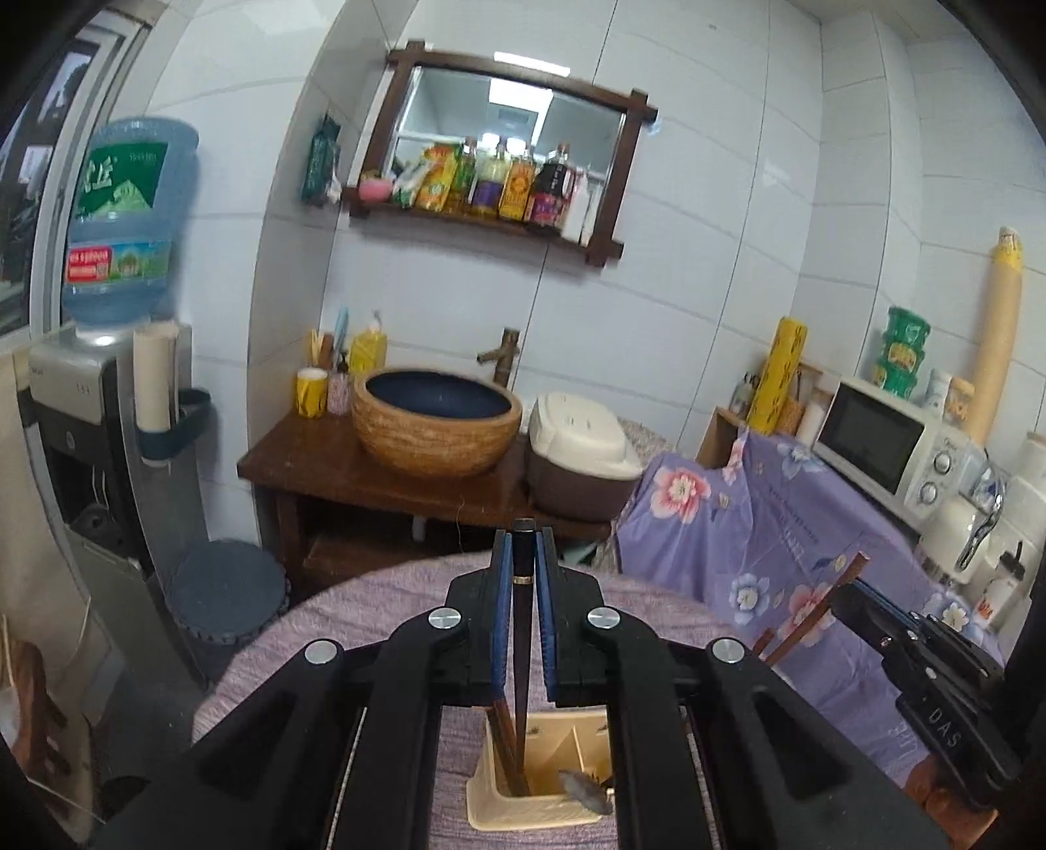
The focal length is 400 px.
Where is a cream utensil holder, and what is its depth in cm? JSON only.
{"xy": [561, 739], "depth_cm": 25.1}
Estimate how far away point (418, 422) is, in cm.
70.3
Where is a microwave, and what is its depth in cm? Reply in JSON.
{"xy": [858, 438], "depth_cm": 75.1}
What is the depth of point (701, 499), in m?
0.80
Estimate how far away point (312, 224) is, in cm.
74.6
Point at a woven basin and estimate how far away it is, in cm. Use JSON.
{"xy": [430, 423], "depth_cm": 70.6}
